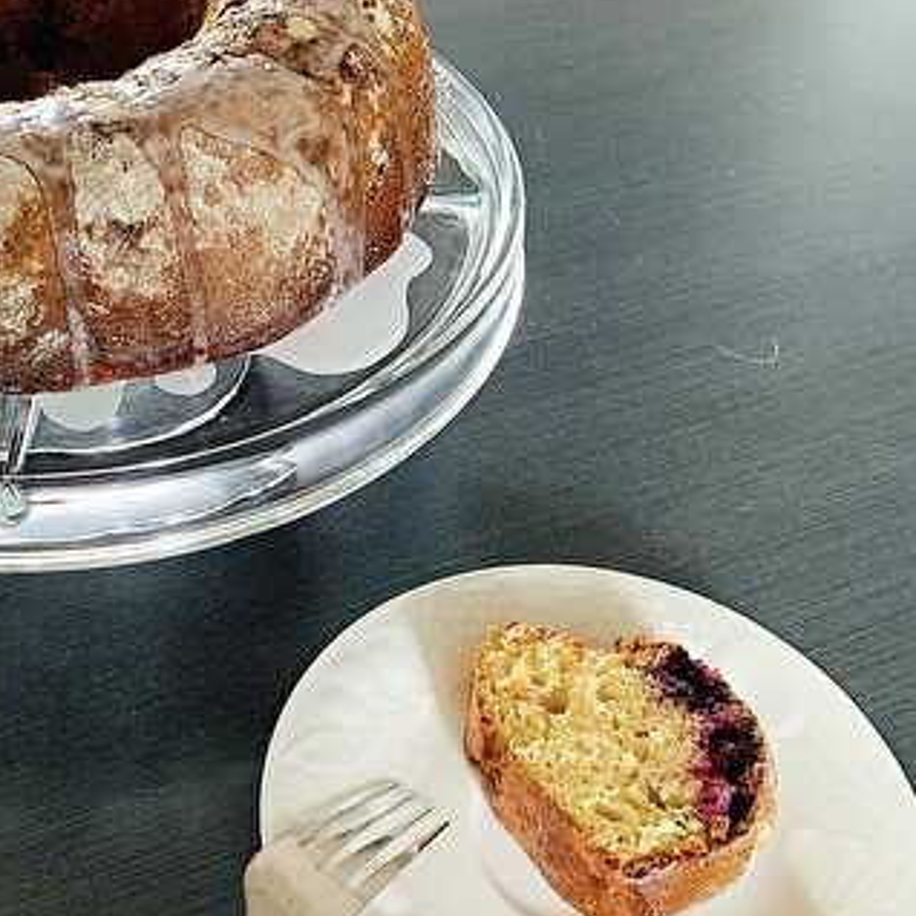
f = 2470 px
how far between the fork tines @ 373,833 and the slice of cake @ 617,770
Answer: 0.063 m.
Quick one: depth of the fork tines @ 373,833?
Answer: 0.568 m.
I'm wondering how far the surface at 620,603 is from the surface at 577,658.
Answer: 0.032 m.
If I drew a straight line from the surface at 401,96 to the surface at 96,133, how long would it be?
Answer: 0.103 m.
1.4 m: is the slice of cake @ 617,770 farther than that from the camera?
Answer: No.
